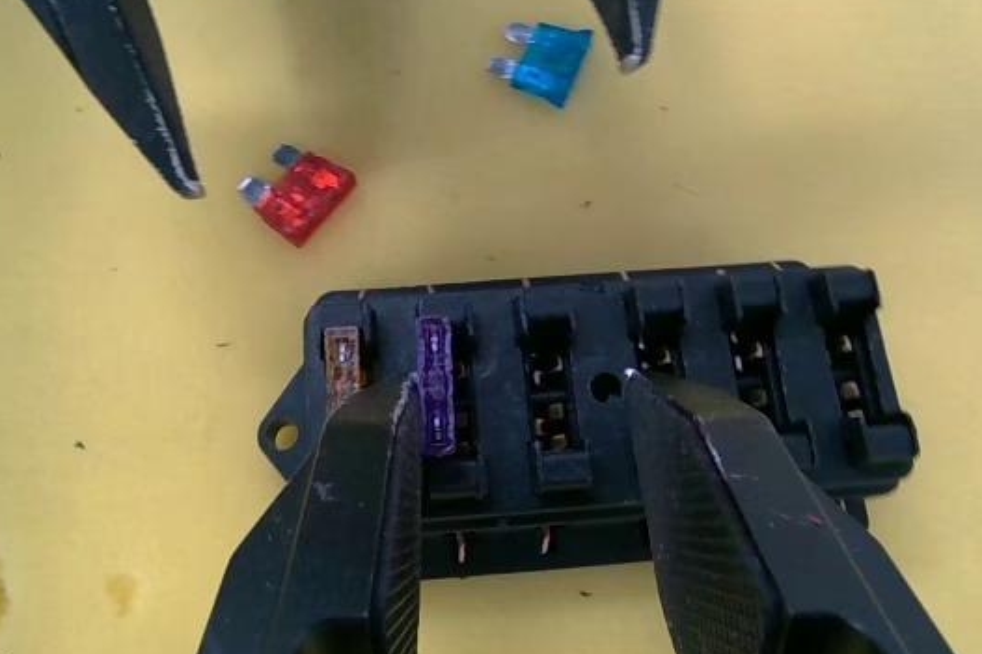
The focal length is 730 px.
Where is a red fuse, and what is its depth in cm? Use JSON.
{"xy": [297, 204], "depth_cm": 14.6}
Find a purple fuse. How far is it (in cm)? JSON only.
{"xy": [436, 408], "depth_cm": 11.1}
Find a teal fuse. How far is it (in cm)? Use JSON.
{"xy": [545, 73], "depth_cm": 15.7}
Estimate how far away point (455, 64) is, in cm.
16.1
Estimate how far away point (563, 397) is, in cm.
11.7
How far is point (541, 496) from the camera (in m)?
0.110
